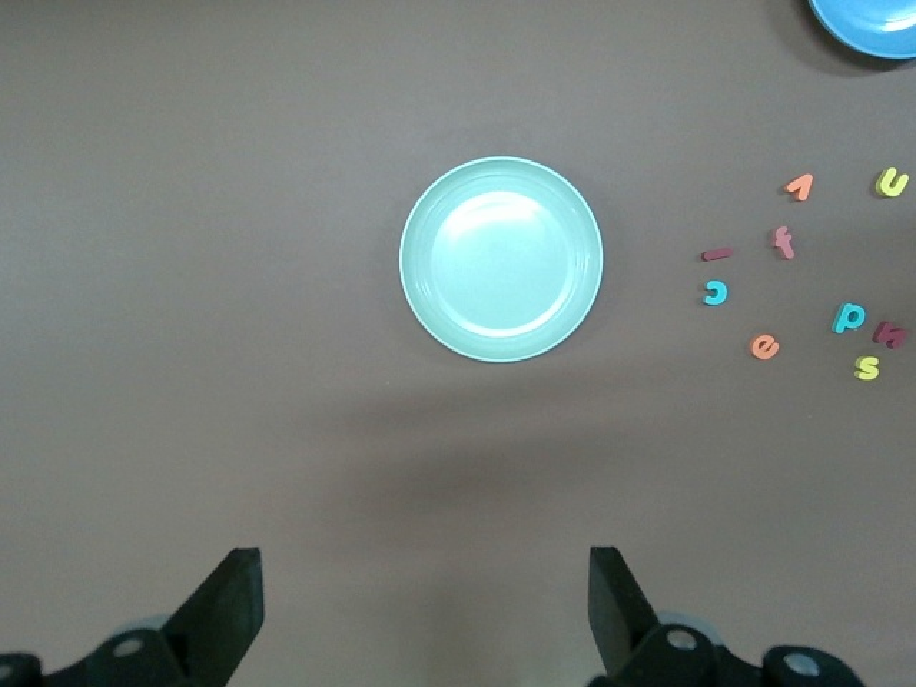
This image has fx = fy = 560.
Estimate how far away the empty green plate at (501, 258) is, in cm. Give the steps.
Real span: about 20.0 cm
Edge pixels: (500, 156), (500, 362)
Span in the image = 362 - 156 = 206 px
Distance = focal length * real span / span in the image = 560 * 20.0 / 206 = 54.4 cm
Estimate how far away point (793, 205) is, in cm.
55.0
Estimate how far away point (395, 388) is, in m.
0.585
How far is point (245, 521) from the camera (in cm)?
61.0
